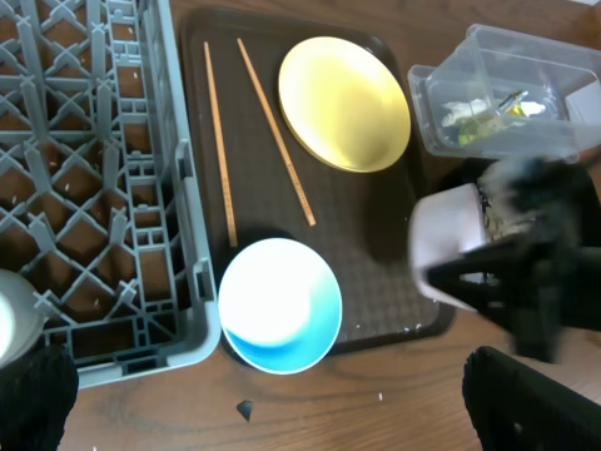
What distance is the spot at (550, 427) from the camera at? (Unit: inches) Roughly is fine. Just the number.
3
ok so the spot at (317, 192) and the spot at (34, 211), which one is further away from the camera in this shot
spot at (317, 192)
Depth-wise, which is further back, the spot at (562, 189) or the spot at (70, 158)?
spot at (70, 158)
